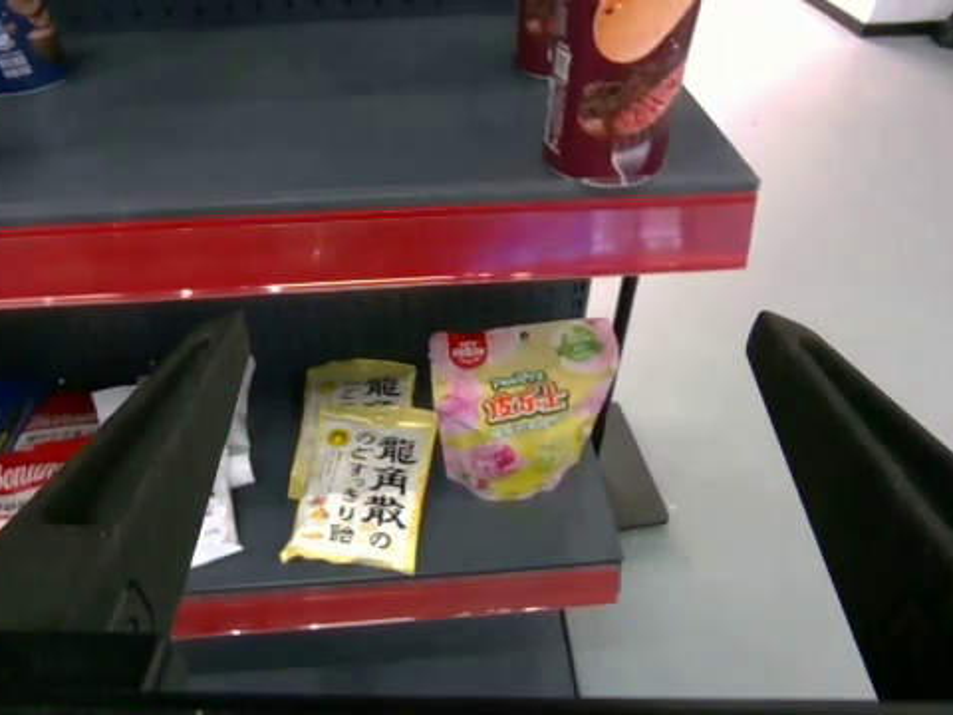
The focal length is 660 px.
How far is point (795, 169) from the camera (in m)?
2.047
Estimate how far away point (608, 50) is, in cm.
28.7
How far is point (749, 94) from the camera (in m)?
2.360
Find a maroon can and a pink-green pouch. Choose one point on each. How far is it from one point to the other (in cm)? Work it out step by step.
Maroon can: pixel (618, 80), depth ≈ 29.5 cm
Pink-green pouch: pixel (521, 406), depth ≈ 61.3 cm
Gap in the image plane ≈ 17.0 cm
Depth gap = 61.3 − 29.5 = 31.8 cm
Total distance = √(gap in the image plane² + depth gap²) = √(17.0² + 31.8²) = 36.1 cm
